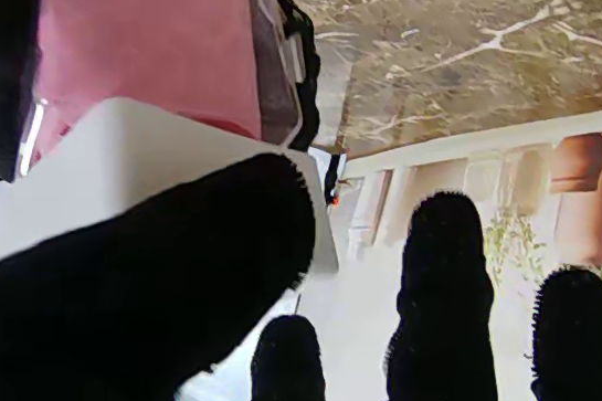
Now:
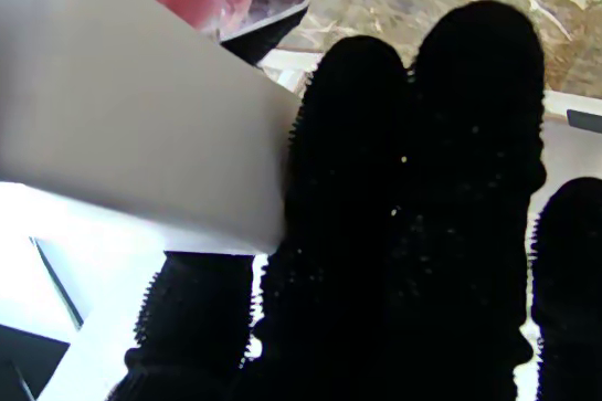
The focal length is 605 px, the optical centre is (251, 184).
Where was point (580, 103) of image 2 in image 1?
out of view
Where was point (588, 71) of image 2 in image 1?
out of view
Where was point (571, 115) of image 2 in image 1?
out of view
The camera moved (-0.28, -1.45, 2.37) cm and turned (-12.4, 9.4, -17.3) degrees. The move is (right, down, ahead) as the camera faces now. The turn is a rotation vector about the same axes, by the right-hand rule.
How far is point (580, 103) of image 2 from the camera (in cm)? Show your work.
Same point in image 1: out of view, so can't triangulate
Estimated depth: about 58.9 cm
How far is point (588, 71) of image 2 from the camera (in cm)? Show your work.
Same point in image 1: out of view, so can't triangulate
Estimated depth: about 51.7 cm
